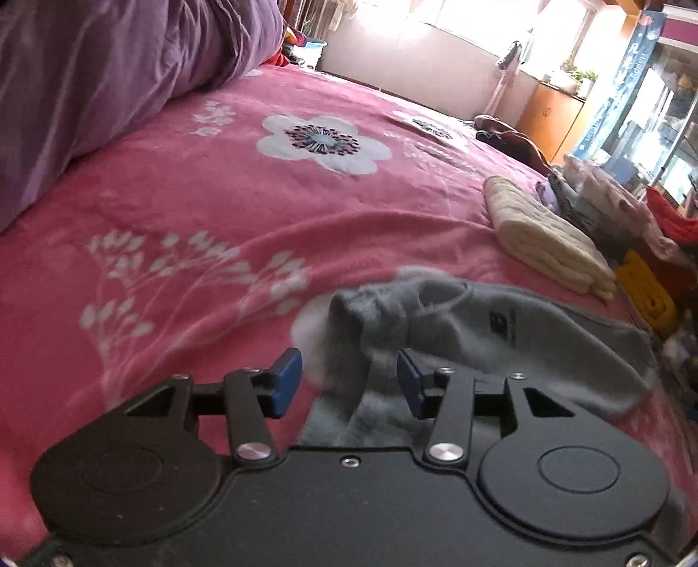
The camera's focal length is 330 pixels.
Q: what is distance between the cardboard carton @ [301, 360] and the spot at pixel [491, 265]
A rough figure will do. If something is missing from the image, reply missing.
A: missing
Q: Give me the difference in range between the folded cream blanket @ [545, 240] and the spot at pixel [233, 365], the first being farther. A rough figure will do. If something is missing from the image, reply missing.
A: 7 in
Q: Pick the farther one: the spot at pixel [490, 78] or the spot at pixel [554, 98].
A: The spot at pixel [490, 78]
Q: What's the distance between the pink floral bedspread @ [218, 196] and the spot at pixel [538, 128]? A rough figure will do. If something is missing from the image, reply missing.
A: 121 in
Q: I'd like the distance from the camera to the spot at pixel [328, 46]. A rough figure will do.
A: 99 in
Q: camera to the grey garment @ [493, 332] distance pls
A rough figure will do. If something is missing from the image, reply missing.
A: 11 in
